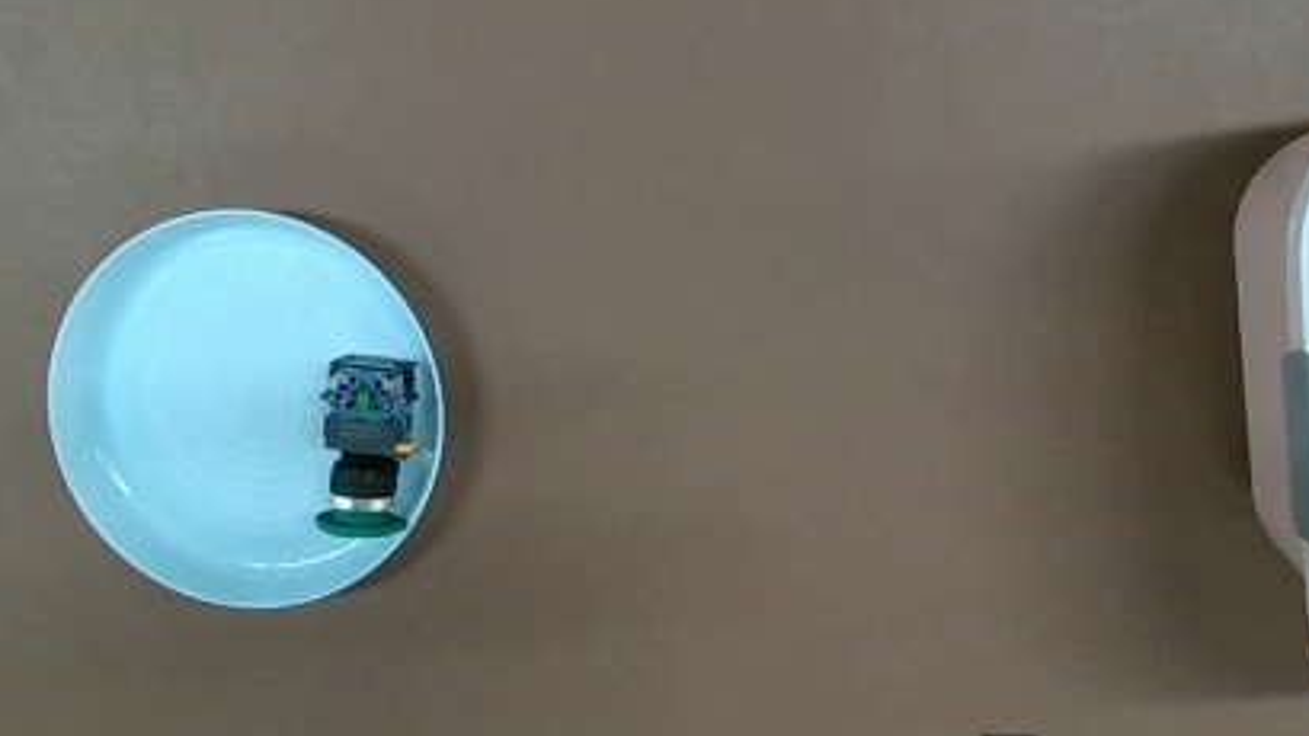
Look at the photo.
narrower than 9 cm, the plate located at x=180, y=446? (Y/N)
N
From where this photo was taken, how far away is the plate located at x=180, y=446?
58.0 cm
